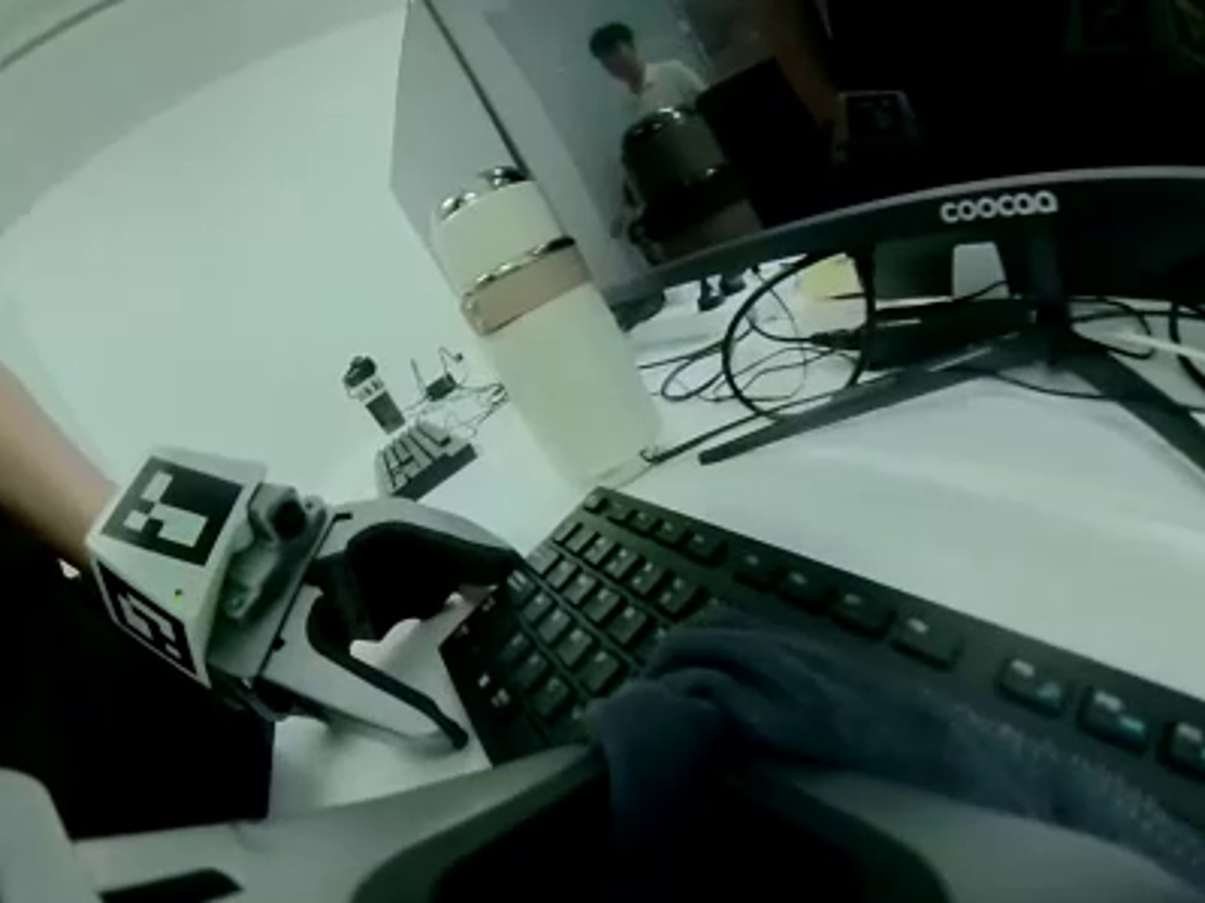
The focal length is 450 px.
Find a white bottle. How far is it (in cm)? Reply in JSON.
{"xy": [554, 342], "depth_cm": 25.7}
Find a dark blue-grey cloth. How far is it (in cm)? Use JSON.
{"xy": [729, 693], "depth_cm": 10.4}
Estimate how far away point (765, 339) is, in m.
0.42
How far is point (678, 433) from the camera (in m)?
0.35
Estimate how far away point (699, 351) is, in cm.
47.5
